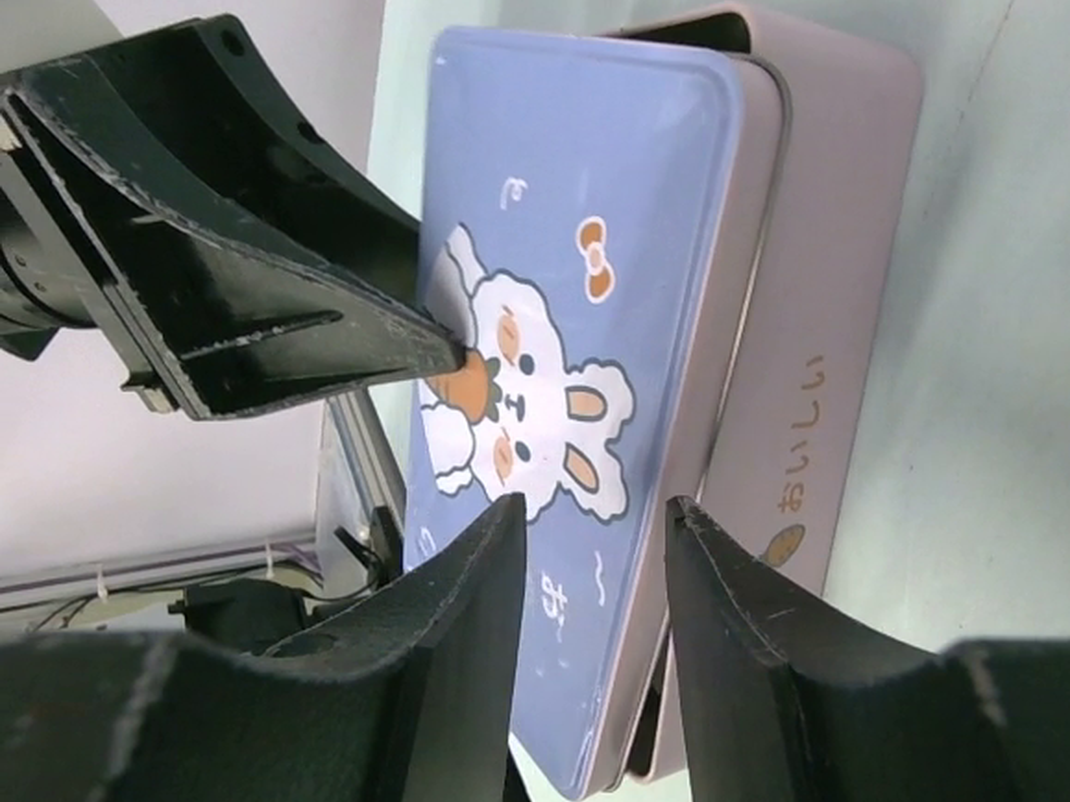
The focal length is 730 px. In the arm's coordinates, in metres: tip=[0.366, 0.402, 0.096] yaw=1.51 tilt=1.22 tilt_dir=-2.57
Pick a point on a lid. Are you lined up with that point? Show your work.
Lid: at (581, 154)
Going straight down, the gripper lands at: (754, 492)
Error right in the picture ≈ -0.009 m
Error up in the picture ≈ 0.075 m
Picture right, in the arm's axes = (cos(yaw), sin(yaw)) = (cos(1.51), sin(1.51)) = (0.061, 0.998)
Picture up, in the arm's axes = (-sin(yaw), cos(yaw)) = (-0.998, 0.061)
Move = error right · picture right + error up · picture up = -0.009 · (0.061, 0.998) + 0.075 · (-0.998, 0.061) = (-0.075, -0.004) m
Goal = tip + move = (0.366, 0.402) + (-0.075, -0.004) = (0.291, 0.398) m
Length of the move = √((-0.075)² + (-0.004)²) = 0.075 m
Lined up (within 0.02 m)? 0.075 ≥ 0.02, so no
